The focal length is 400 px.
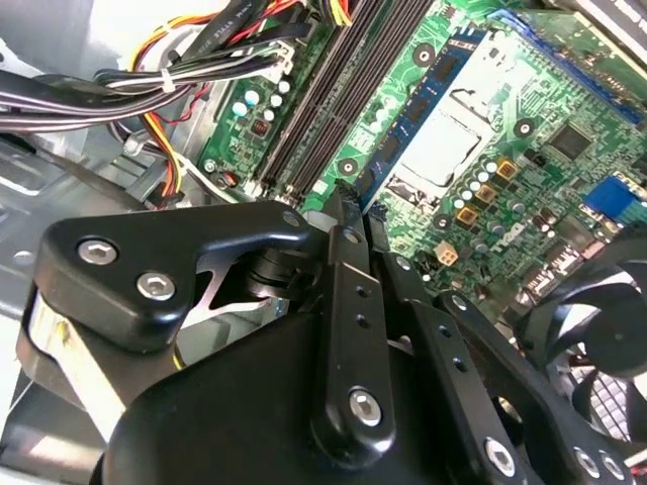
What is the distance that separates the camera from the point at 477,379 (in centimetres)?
8.1

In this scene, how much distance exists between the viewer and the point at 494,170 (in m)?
0.238

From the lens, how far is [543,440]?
0.271 ft

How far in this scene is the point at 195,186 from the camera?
26.5 centimetres

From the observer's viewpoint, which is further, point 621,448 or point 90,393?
point 621,448

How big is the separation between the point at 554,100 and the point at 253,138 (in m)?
0.173

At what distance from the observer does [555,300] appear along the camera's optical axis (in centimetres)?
23.3

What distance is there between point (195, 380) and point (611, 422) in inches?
7.94

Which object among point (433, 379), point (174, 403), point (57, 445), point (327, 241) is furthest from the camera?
point (57, 445)

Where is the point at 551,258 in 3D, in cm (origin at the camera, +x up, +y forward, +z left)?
(-1.2, 27.7, -16.0)

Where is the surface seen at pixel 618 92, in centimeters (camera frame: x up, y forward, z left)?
(7.1, 19.1, -14.3)

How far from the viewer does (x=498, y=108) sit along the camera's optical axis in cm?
22.6

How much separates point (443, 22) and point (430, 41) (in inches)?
0.42

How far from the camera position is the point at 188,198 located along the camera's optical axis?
271mm

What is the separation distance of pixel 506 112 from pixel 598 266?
0.099m

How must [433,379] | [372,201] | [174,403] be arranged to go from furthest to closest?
[372,201] > [433,379] > [174,403]

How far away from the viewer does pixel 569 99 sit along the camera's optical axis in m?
0.223

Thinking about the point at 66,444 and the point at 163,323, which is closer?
the point at 163,323

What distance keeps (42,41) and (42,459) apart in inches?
8.69

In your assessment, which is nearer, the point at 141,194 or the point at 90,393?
the point at 90,393

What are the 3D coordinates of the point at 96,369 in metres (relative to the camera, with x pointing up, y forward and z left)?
(-0.021, 0.065, 0.037)

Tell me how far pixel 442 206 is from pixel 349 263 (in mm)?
171

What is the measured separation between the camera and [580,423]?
0.285 ft
